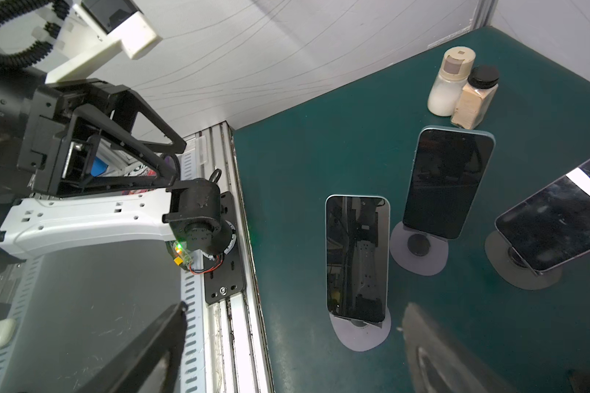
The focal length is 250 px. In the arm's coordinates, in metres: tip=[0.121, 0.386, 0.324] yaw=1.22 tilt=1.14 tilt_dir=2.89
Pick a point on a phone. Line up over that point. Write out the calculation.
Phone: pixel (355, 257)
Spot straight below the gripper: (340, 362)
Gap right in the image ≈ 0.035 m
Gap up in the image ≈ 0.090 m
Image right, in the arm's axes = (cos(yaw), sin(yaw)) = (cos(1.22), sin(1.22)) = (0.344, 0.939)
Image up, in the arm's axes = (-sin(yaw), cos(yaw)) = (-0.939, 0.344)
Move = gap right × image right + gap up × image up = 0.035 × (0.344, 0.939) + 0.090 × (-0.939, 0.344) = (-0.072, 0.064) m
New position = tip + move = (0.121, 0.386) + (-0.072, 0.064) = (0.049, 0.450) m
Length of the move = √((-0.072)² + 0.064²) = 0.096 m
Lined up already (within 0.02 m)? 0.096 ≥ 0.02, so no
